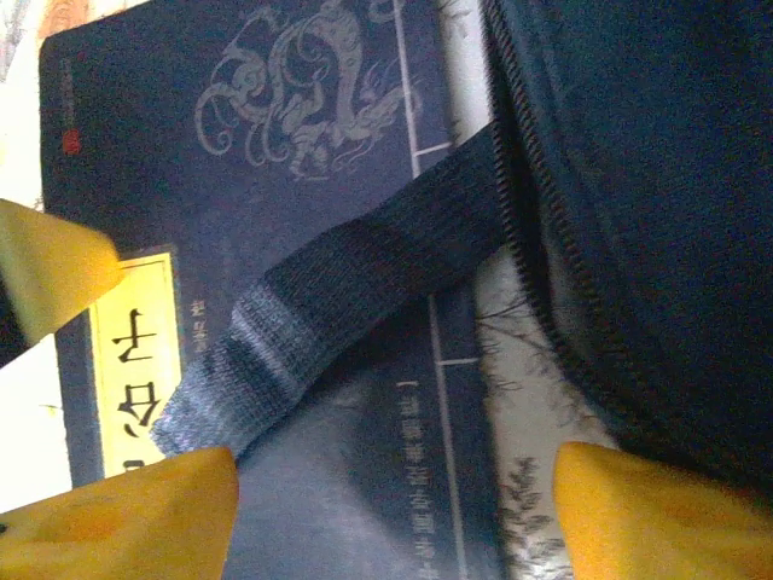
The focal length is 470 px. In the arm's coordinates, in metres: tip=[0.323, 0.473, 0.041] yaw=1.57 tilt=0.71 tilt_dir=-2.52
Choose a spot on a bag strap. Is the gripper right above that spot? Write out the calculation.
Bag strap: at (352, 303)
Spot straight below the gripper: (438, 446)
Gap right in the image ≈ -0.013 m
Gap up in the image ≈ 0.034 m
Image right, in the arm's axes = (cos(yaw), sin(yaw)) = (cos(1.57), sin(1.57)) = (0.001, 1.000)
Image up, in the arm's axes = (-sin(yaw), cos(yaw)) = (-1.000, 0.001)
Move = gap right × image right + gap up × image up = -0.013 × (0.001, 1.000) + 0.034 × (-1.000, 0.001) = (-0.034, -0.013) m
New position = tip + move = (0.323, 0.473) + (-0.034, -0.013) = (0.289, 0.460) m
Distance to move = √((-0.034)² + (-0.013)²) = 0.036 m
Lined up (within 0.02 m)? 0.036 ≥ 0.02, so no
